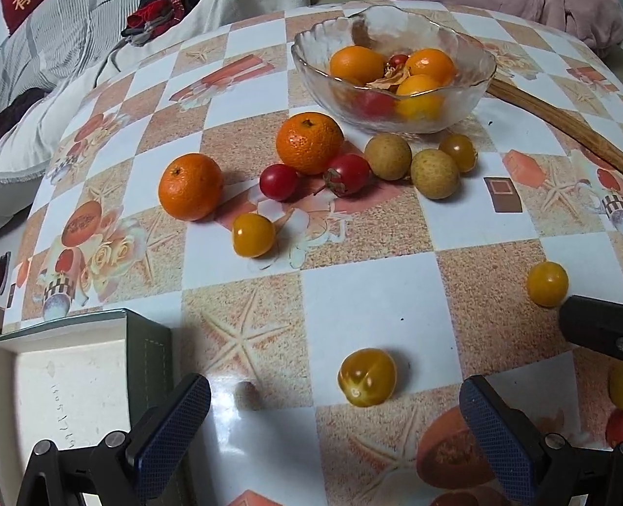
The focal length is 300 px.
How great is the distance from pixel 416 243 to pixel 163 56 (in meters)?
0.380

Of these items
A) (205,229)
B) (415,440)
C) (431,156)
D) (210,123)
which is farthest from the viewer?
(210,123)

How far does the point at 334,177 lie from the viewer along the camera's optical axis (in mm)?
143

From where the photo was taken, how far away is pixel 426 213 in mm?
147

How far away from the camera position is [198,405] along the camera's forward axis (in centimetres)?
9.2

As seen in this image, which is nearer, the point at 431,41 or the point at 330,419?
the point at 330,419

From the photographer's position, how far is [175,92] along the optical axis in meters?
0.248

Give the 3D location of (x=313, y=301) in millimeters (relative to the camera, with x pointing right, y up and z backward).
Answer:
(1, -22, -136)

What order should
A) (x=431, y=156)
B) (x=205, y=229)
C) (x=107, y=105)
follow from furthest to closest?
(x=107, y=105) → (x=205, y=229) → (x=431, y=156)

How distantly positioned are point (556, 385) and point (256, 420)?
14.4 centimetres

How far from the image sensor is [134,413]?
0.093 meters

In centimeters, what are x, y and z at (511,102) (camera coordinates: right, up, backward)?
(15.2, 12.6, -17.8)

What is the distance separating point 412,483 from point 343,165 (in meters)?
0.149

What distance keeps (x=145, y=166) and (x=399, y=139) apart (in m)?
0.184

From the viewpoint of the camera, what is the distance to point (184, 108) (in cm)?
22.8

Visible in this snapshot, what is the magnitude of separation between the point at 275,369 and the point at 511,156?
7.37 inches

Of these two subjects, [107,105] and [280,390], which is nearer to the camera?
[280,390]

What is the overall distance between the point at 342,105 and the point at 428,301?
0.112 m

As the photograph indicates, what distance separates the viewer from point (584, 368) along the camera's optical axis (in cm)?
9.6

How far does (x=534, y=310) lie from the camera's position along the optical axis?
0.377ft

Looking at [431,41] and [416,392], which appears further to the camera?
[431,41]

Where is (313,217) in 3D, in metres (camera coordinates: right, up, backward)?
(0.001, 0.018, -0.155)

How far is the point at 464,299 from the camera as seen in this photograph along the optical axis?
124 mm
